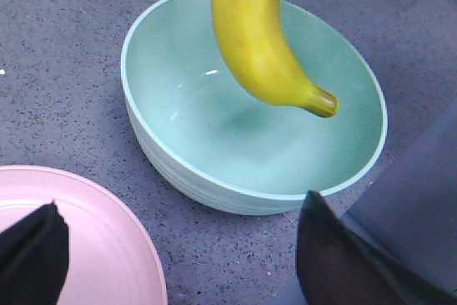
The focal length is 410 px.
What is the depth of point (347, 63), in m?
0.337
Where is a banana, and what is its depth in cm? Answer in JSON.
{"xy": [258, 57], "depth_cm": 24.7}
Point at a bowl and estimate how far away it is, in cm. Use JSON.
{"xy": [242, 155], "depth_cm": 36.4}
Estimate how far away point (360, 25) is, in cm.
52.3
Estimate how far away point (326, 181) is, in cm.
29.9
